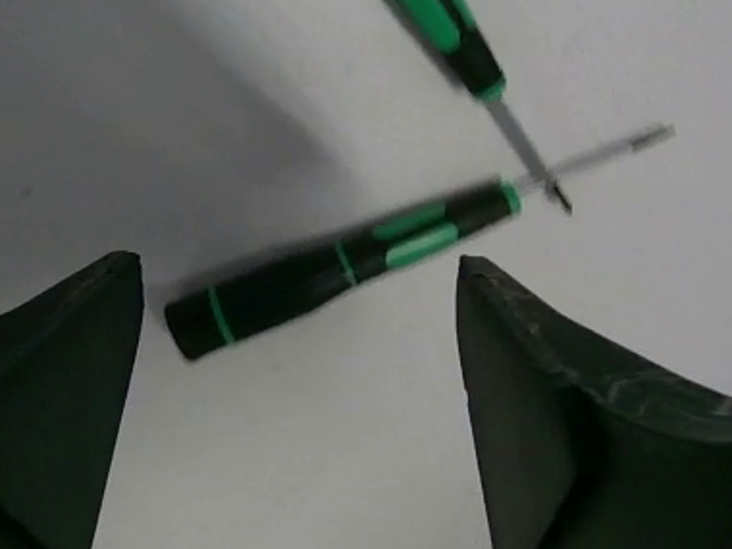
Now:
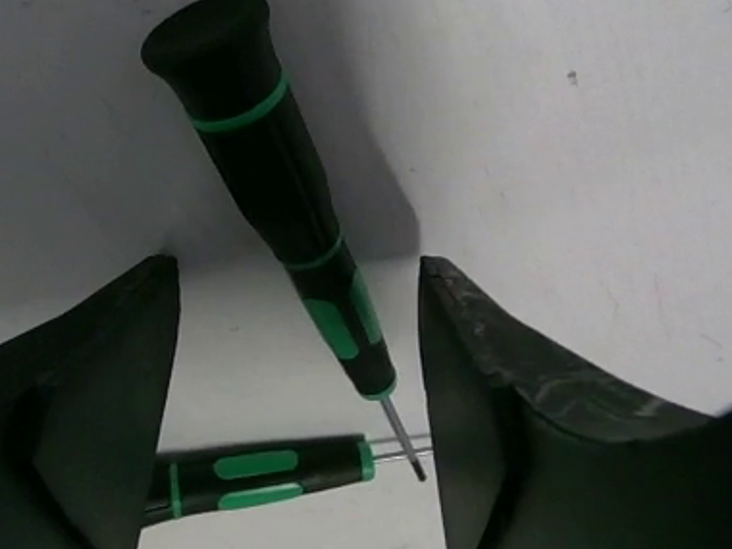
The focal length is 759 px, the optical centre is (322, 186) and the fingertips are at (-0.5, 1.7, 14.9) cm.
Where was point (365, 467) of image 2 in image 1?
[510, 200]
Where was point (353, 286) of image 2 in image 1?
out of view
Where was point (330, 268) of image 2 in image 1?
out of view
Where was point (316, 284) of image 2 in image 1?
out of view
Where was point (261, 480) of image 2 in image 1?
[418, 230]
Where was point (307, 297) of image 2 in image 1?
out of view
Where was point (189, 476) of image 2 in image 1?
[354, 249]
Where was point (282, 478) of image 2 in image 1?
[437, 224]
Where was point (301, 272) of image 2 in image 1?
out of view
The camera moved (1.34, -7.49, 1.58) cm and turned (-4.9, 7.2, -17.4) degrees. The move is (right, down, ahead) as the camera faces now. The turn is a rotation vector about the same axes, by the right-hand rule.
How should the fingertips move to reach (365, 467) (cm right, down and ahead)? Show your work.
Match in image 1: (510, 200)
Lens distortion: small
Corrected for the turn = (510, 200) rotated by (4.9, -7.2, 17.4) degrees = (410, 177)
Disparity in y = 177 − 467 = -290 px
Pixels from centre = 177 − 186 = -9 px
Depth = (focal length × move down − pixels from centre × move ahead) / disparity = (759 × (-7.49) − (-9) × 1.58) / (-290) = (-5684.91 − (-14.22)) / (-290) = -5670.69 / (-290) = 19.6 cm
Right of the camera = (x − centre x) × depth / focal length = (365 − 322) × 19.6 / 759 = 1.1 cm
Down from the camera = (y − centre y) × depth / focal length = (467 − 186) × 19.6 / 759 = 7.3 cm
From the fingertips = (right, down, depth) − fingertips = (1.1, 7.3, 19.6) − (-0.5, 1.7, 14.9) = (1.6, 5.6, 4.7) cm
Would closing now pinch that exact spot? no
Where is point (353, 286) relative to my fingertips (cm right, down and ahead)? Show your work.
Match in image 1: out of view, so can't triangulate
Depth ≈ 14.7 cm
Right of the camera = (x − centre x) × depth / focal length = (353 − 322) × 14.7 / 759 = 0.6 cm
Down from the camera = (y − centre y) × depth / focal length = (286 − 186) × 14.7 / 759 = 1.9 cm
From the fingertips = (right, down, depth) − fingertips = (0.6, 1.9, 14.7) − (-0.5, 1.7, 14.9) = (1.1, 0.2, -0.2) cm
Would closing now pinch that exact spot? yes
